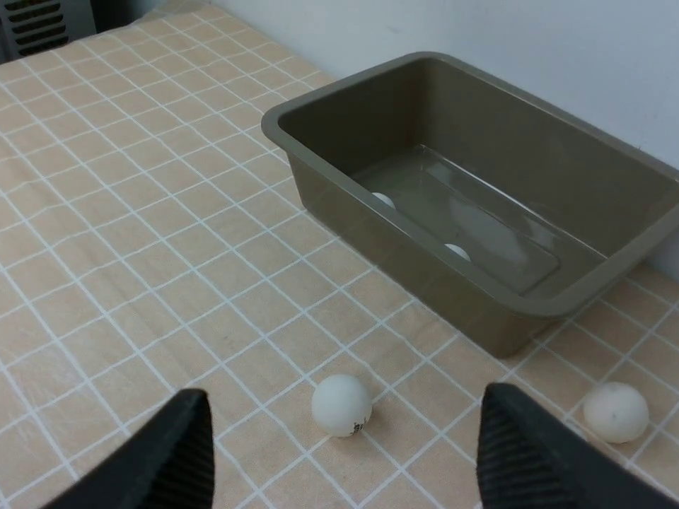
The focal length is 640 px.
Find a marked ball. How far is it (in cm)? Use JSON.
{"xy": [342, 404], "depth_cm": 40.7}
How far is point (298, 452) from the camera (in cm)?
41.8
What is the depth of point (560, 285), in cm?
53.6
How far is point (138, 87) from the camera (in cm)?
73.7
